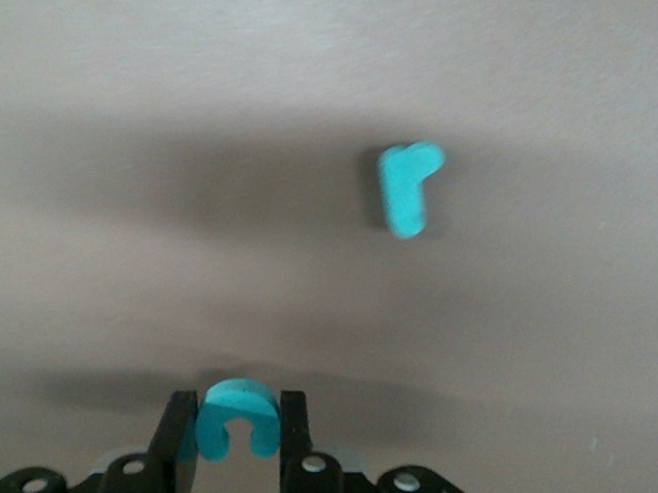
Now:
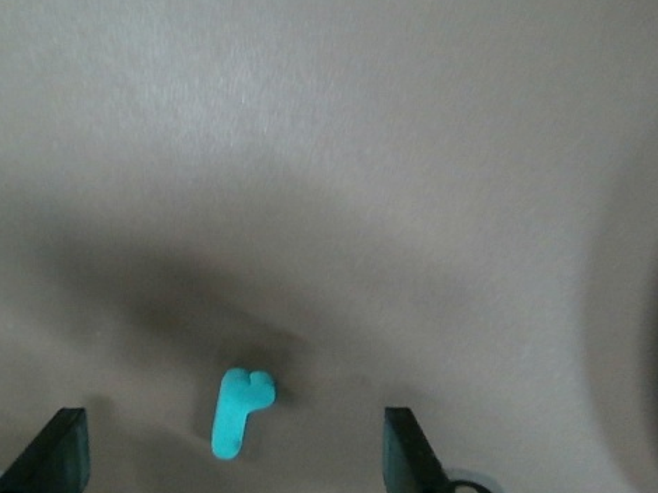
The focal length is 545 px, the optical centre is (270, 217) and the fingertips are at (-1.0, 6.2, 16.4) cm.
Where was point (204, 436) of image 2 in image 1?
[381, 226]
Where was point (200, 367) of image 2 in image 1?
[351, 173]
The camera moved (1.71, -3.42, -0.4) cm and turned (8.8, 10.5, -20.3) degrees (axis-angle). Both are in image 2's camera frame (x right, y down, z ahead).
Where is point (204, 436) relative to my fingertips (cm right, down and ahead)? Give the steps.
Same point in image 1: (381, 226)
Lens distortion: small
With the camera's turn undone = (381, 226) rotated by (-8.8, -10.5, 20.3) degrees = (258, 329)
Shift in y = 329 - 436 = -107 px
Pixels from centre = 329 - 217 = 112 px
Depth = (focal length * move down - pixels from centre * move ahead) / shift = (545 * (-3.42) - 112 * (-0.4)) / (-107) = (-1863.9 - (-44.8)) / (-107) = -1819.1 / (-107) = 17.0 cm
Right of the camera = (x - centre x) * depth / focal length = (204 - 270) * 17.0 / 545 = -2.1 cm
Down from the camera = (y - centre y) * depth / focal length = (436 - 217) * 17.0 / 545 = 6.8 cm
Offset = (right, down, depth) - fingertips = (-2.1, 6.8, 17.0) - (-1.0, 6.2, 16.4) = (-1.1, 0.6, 0.6) cm
Between the fingers? maybe
